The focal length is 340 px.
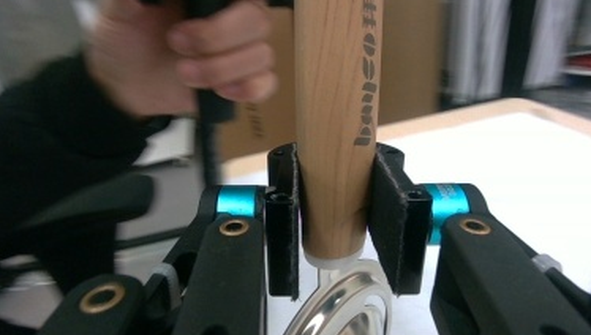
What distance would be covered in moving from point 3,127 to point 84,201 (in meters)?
0.155

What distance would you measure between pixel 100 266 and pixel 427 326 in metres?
0.382

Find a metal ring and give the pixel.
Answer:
(342, 308)

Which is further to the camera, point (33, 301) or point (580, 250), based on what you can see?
point (33, 301)

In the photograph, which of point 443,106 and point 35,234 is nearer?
point 35,234

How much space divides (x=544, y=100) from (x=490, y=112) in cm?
218.0

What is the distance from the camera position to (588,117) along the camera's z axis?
78.34 inches

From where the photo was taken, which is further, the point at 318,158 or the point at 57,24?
the point at 57,24

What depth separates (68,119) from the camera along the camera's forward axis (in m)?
0.258

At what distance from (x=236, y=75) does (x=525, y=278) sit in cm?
17.4

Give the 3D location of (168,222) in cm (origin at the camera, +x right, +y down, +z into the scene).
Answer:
(-60.1, 25.7, 163.2)

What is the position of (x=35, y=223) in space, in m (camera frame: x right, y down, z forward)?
(-0.276, 0.059, 0.365)

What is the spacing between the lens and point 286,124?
2.041 m

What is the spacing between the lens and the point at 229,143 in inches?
78.42

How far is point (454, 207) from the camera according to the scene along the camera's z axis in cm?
8.3

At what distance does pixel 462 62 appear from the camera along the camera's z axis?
1.983 meters

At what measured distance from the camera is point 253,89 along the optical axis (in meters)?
0.209

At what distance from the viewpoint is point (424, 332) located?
0.257 metres
